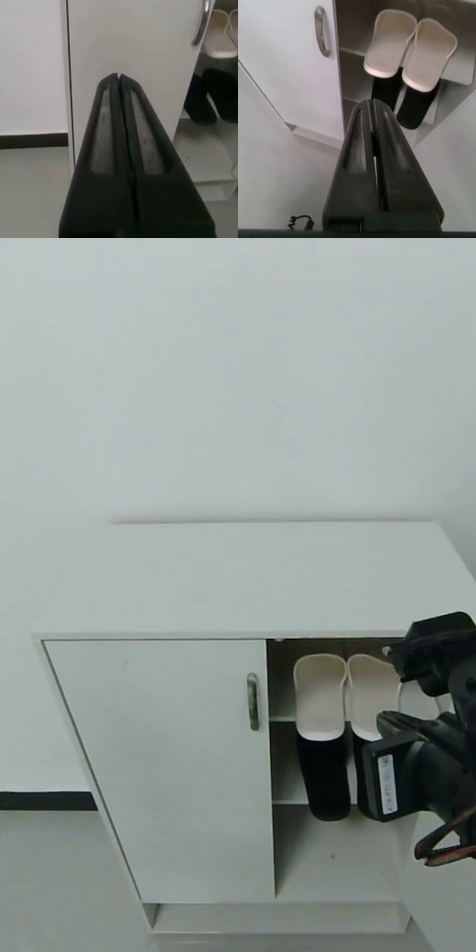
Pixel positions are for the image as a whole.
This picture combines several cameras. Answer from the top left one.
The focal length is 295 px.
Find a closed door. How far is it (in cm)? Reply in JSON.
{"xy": [136, 38], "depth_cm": 52.8}
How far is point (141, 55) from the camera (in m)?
0.556
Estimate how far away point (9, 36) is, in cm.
83.3
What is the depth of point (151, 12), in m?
0.497
